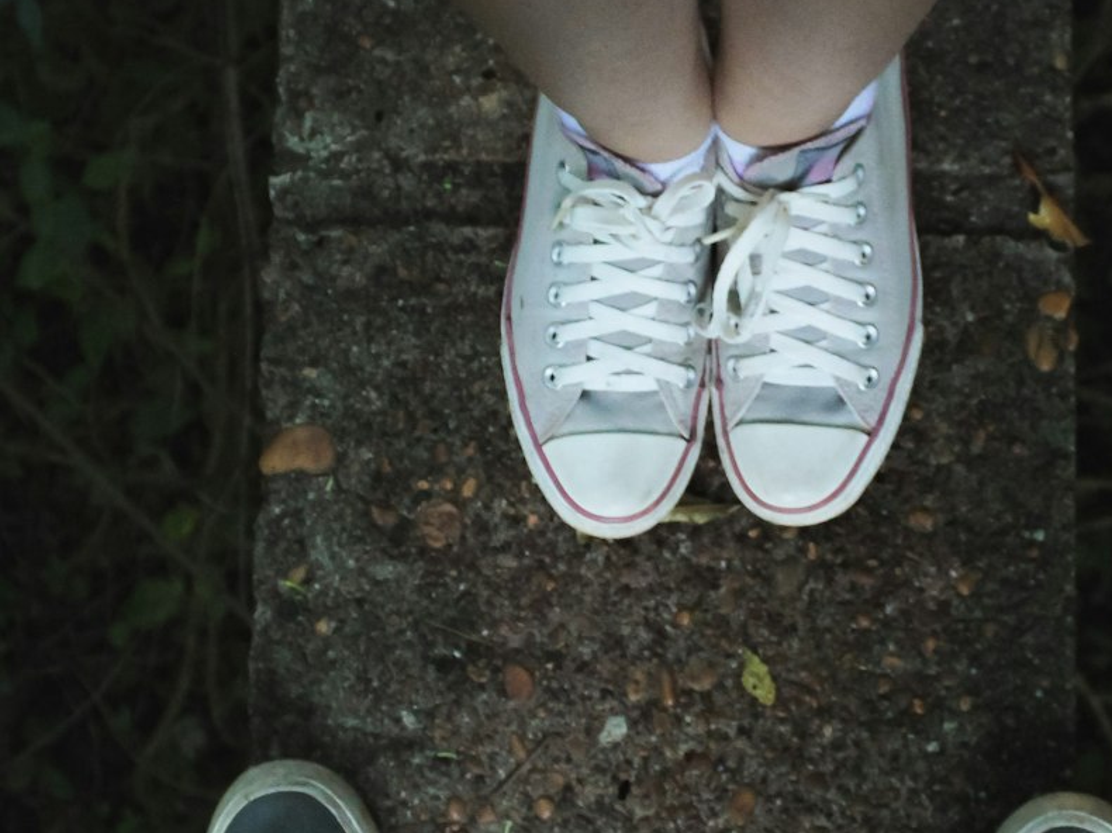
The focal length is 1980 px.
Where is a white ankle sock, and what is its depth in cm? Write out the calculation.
Position in the image: (646, 163)
Edge pixels: (562, 125), (700, 166)
Size in pixels = √((700 − 562)² + (166 − 125)²) = 144 px
Actual size ≈ 6.5 cm
Depth = focal length × actual size / size in pixels = 1980 × 6.5 / 144 = 89.4 cm
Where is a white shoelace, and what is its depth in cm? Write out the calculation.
Position in the image: (628, 282)
Edge pixels: (615, 391), (638, 190)
Size in pixels = √((638 − 615)² + (391 − 190)²) = 202 px
Actual size ≈ 9.6 cm
Depth = focal length × actual size / size in pixels = 1980 × 9.6 / 202 = 94.1 cm
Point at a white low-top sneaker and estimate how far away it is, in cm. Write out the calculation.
Position in the image: (817, 315)
Edge pixels: (788, 524), (897, 58)
Size in pixels = √((897 − 788)² + (524 − 58)²) = 479 px
Actual size ≈ 22.8 cm
Depth = focal length × actual size / size in pixels = 1980 × 22.8 / 479 = 94.2 cm
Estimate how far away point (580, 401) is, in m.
0.95
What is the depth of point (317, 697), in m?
0.99
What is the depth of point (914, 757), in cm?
97.7
